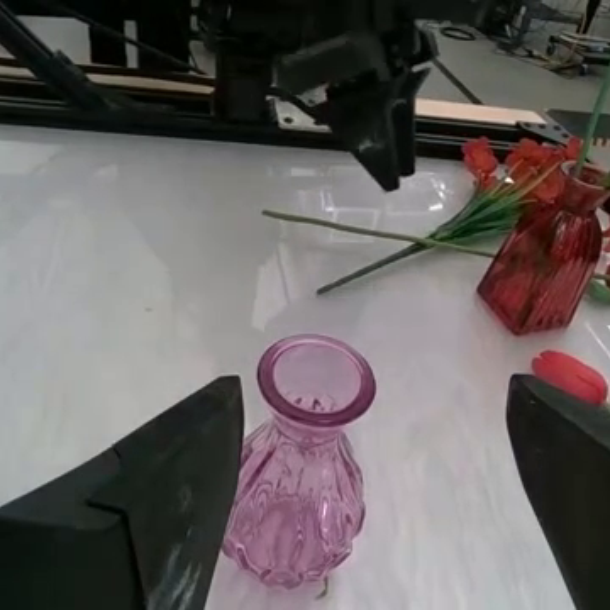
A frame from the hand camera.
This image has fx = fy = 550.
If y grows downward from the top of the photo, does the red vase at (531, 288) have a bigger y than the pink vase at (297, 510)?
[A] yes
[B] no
[B] no
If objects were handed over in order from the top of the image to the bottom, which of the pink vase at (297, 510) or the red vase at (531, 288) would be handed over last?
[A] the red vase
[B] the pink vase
[B] the pink vase
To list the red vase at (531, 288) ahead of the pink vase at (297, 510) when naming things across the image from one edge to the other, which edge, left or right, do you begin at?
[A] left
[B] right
[B] right
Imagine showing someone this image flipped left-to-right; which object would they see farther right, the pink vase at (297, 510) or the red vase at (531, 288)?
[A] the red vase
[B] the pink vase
[B] the pink vase
